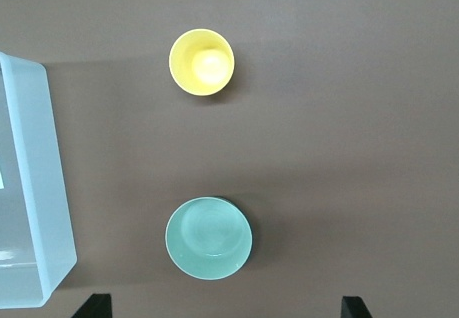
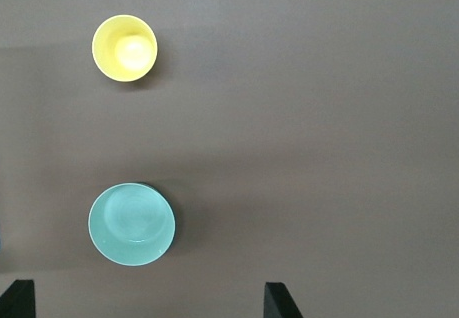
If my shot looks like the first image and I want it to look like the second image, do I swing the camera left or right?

right

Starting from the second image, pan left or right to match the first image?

left

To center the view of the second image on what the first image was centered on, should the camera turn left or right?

left

